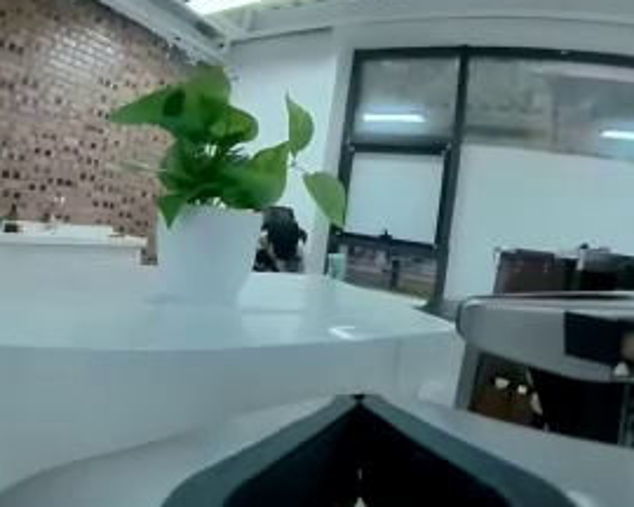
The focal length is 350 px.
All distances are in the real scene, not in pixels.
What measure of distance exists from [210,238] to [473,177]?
2596 mm

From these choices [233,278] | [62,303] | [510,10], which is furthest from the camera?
[510,10]

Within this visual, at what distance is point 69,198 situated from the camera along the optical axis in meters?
2.291

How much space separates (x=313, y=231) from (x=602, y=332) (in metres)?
2.649

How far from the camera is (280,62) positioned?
2.899 meters

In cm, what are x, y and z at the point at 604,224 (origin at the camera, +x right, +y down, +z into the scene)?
(206.0, -18.9, 205.7)

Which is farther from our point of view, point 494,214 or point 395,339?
point 494,214

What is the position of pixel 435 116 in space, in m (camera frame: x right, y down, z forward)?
(0.922, -1.092, 2.572)

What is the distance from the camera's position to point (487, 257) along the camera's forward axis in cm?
247.0

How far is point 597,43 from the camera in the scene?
1833 millimetres

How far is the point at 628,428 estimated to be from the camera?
13.5 cm

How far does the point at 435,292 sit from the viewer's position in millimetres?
2624

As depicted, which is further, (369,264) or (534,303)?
(369,264)

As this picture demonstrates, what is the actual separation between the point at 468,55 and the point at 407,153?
971 millimetres

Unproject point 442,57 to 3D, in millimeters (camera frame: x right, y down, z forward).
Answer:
(991, -1602, 2514)

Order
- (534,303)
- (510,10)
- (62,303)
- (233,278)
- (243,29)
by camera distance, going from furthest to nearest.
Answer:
(243,29)
(510,10)
(233,278)
(62,303)
(534,303)

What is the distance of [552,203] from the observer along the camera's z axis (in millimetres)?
2230

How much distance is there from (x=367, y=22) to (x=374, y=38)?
0.190m

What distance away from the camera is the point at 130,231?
2784mm

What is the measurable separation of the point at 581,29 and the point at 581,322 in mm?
2863

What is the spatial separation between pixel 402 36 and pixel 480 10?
672mm

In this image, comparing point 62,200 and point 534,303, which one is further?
point 62,200

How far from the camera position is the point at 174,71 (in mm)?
2854
